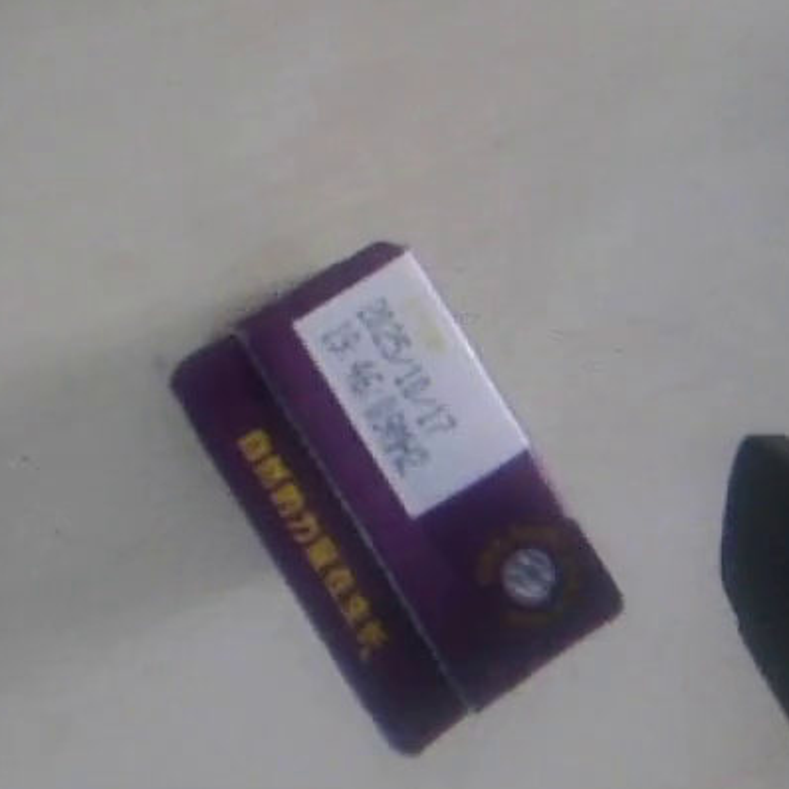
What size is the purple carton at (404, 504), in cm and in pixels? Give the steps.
Real size ≈ 4.9 cm
Endpoints: (279, 300), (514, 684)
Size in pixels = √((514 − 279)² + (684 − 300)²) = 450 px
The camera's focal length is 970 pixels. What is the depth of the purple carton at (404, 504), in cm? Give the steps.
Distance = focal length × real size ÷ size in pixels = 970 × 4.9 ÷ 450 = 10.6 cm
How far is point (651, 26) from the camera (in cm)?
20.4
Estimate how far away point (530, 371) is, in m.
0.199
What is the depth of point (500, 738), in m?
0.195
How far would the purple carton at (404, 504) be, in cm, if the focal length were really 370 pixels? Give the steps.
Distance = focal length × real size ÷ size in pixels = 370 × 4.9 ÷ 450 = 4.0 cm
